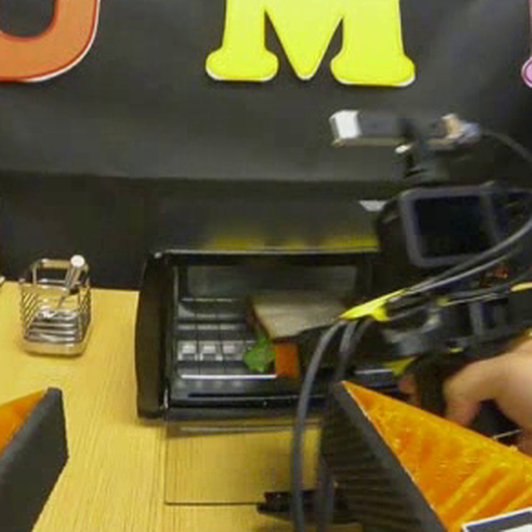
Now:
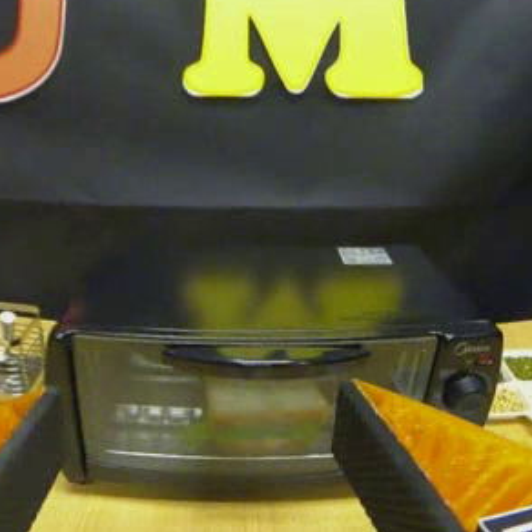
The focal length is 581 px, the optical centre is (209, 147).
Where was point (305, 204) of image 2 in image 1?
[312, 178]
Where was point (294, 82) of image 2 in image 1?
[303, 70]
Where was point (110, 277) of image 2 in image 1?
[176, 221]
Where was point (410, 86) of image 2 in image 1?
[404, 75]
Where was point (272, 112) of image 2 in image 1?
[284, 95]
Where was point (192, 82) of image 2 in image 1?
[214, 67]
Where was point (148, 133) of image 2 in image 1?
[171, 113]
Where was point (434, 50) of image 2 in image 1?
[423, 45]
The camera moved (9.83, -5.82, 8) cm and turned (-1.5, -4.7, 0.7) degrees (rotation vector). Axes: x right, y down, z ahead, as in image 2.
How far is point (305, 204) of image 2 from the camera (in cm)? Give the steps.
In image 1: (312, 178)
Lens distortion: too large to triangulate
Estimated depth ≈ 74.1 cm
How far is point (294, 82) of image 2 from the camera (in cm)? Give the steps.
In image 1: (303, 70)
Lens distortion: too large to triangulate
Estimated depth ≈ 76.1 cm
